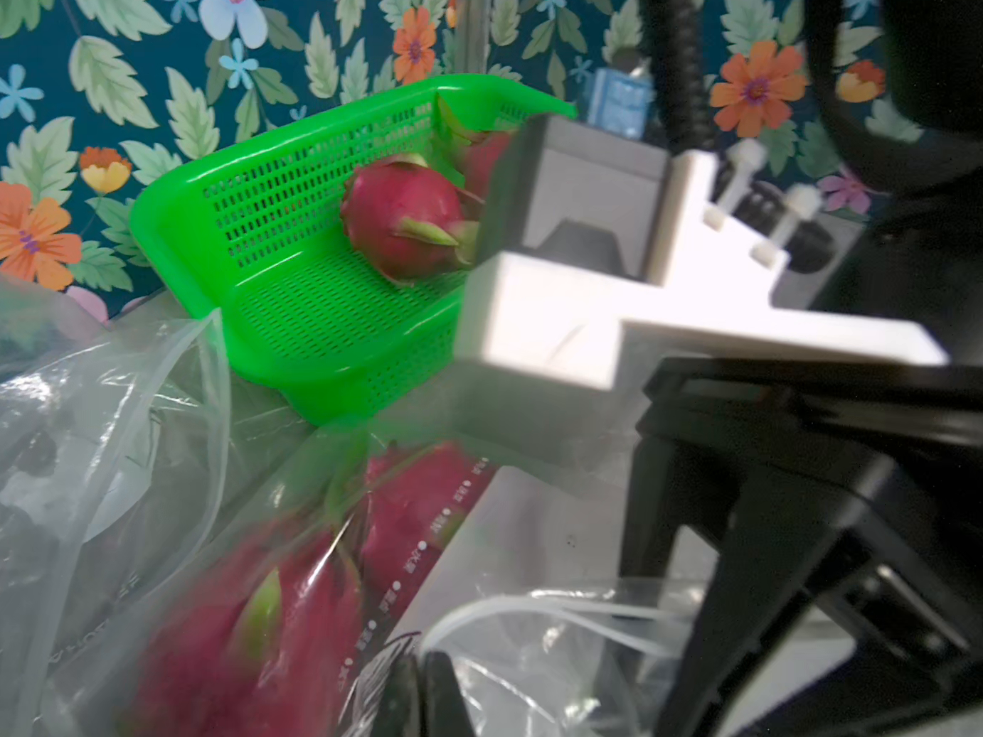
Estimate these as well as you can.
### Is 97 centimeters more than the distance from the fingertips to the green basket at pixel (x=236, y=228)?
yes

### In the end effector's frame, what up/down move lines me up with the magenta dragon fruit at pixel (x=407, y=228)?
It's 1.4 inches up in the gripper's frame.

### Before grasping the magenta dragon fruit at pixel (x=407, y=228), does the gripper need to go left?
yes

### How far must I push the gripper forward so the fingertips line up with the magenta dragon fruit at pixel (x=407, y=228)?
13.2 inches in the pointing direction.

